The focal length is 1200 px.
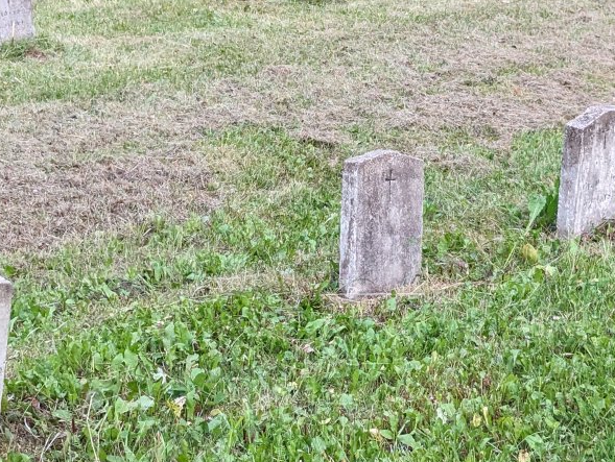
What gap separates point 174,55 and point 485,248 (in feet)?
14.3

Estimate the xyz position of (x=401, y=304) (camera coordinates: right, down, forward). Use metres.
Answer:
(0.38, 0.30, 4.93)

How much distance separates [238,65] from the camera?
880 centimetres

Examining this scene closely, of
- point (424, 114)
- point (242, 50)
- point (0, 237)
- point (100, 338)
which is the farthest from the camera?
point (242, 50)

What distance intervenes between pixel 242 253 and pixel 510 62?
3.86m

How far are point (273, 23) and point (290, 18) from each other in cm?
31

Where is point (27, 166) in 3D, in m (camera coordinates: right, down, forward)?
(-1.53, -0.36, 6.69)

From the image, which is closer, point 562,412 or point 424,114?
point 562,412

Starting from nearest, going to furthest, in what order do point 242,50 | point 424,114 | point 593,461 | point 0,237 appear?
1. point 593,461
2. point 0,237
3. point 424,114
4. point 242,50

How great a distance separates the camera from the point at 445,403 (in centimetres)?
402

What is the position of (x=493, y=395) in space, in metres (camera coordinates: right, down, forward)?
(0.62, 0.55, 4.04)

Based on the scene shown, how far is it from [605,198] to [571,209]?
238mm

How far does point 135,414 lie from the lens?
4.06m

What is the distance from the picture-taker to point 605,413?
3857 mm

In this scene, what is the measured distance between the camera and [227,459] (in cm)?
374

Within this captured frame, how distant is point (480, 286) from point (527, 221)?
32.9 inches

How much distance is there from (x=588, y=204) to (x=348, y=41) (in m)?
4.19

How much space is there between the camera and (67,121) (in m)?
7.52

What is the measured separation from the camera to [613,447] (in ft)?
12.0

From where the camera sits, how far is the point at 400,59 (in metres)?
8.81

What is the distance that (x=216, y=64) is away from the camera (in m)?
8.83

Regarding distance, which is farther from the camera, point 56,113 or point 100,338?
point 56,113
